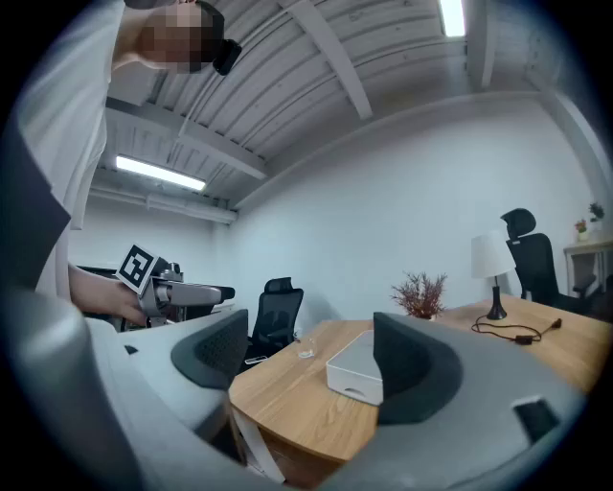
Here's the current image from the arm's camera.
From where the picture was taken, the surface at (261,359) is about 85 centimetres away.
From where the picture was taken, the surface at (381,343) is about 7 centimetres away.
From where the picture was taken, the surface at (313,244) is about 166 centimetres away.
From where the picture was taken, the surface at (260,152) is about 196 centimetres away.
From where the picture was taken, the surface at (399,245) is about 115 centimetres away.
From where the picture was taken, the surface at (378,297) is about 121 centimetres away.
